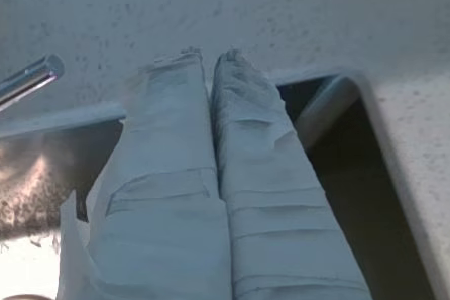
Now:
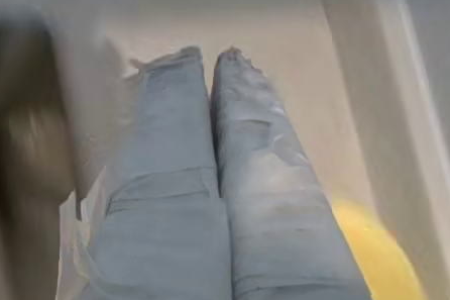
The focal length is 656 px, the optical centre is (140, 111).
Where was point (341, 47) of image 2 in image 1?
out of view
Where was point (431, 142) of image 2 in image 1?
out of view
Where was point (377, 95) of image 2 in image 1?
out of view
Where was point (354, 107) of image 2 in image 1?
out of view
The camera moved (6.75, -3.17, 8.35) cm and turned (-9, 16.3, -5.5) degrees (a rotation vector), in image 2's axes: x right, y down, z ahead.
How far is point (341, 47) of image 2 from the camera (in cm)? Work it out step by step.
Same point in image 1: out of view, so can't triangulate
Depth ≈ 40.4 cm
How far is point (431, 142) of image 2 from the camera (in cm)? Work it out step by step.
Same point in image 1: out of view, so can't triangulate
Depth ≈ 37.9 cm
